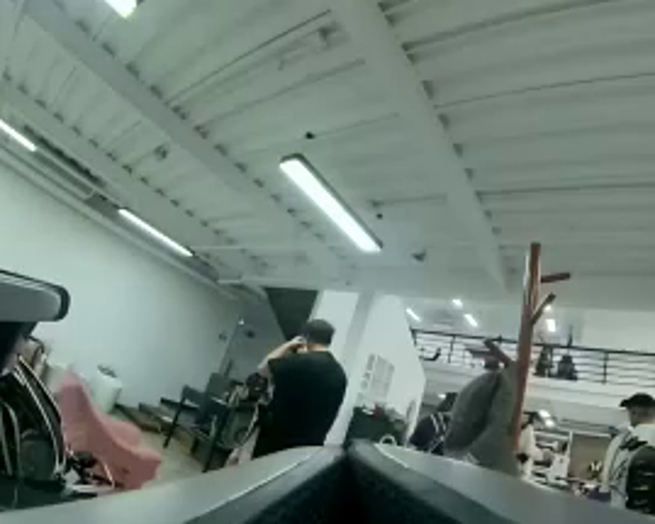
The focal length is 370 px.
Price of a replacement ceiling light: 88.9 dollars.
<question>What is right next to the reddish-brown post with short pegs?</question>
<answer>A bulky grey, soft-looking item is right next to the post.</answer>
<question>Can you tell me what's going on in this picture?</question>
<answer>It is a tilted, low view of a large indoor space with a white beamed ceiling and long lights, where a person in a black T-shirt stands with their back to the camera among furniture and other people.</answer>
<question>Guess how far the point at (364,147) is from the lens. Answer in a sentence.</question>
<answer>It's about 8.2ft away.</answer>
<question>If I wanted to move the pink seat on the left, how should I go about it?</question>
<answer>Grip it firmly from both sides and lift it rather than dragging it, keeping clear of the things around it.</answer>
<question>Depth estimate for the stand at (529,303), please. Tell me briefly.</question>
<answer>Roughly 2.5ft from the viewpoint.</answer>
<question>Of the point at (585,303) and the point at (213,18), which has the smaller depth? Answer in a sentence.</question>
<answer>The point at (213,18) sits closer.</answer>
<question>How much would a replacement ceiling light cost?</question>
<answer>A replacement ceiling light would cost 88.9 dollars.</answer>
